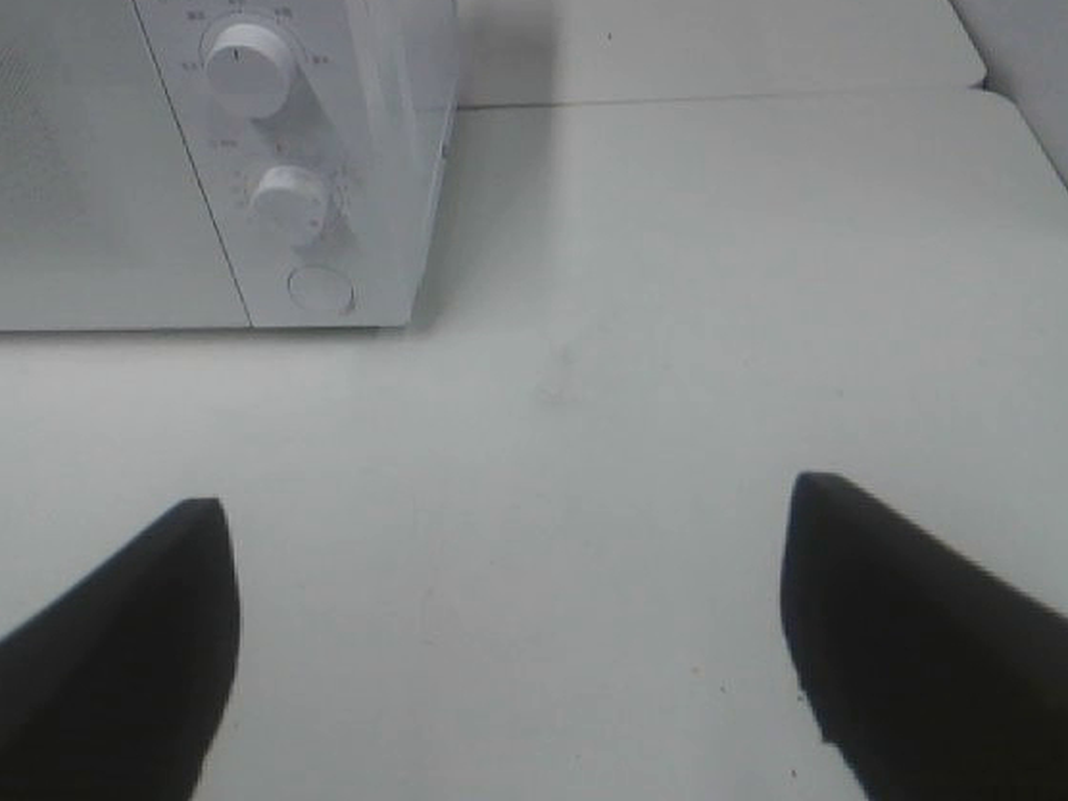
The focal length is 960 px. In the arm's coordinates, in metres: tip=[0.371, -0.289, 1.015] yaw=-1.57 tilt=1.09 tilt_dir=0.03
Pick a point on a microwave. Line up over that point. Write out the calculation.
Microwave: pixel (146, 110)
Spot straight below the gripper: below the image
Offset right in the image ≈ -0.164 m
Offset up in the image ≈ 0.316 m
Image right, in the arm's axes = (cos(yaw), sin(yaw)) = (cos(-1.57), sin(-1.57)) = (0.001, -1.000)
Image up, in the arm's axes = (-sin(yaw), cos(yaw)) = (1.000, 0.001)
Move = offset right × image right + offset up × image up = -0.164 × (0.001, -1.000) + 0.316 × (1.000, 0.001) = (0.316, 0.164) m
Goal = tip + move = (0.371, -0.289) + (0.316, 0.164) = (0.687, -0.125) m
Distance to move = √(0.316² + 0.164²) = 0.356 m
Lined up before moving (within 0.02 m)? 0.356 ≥ 0.02, so no
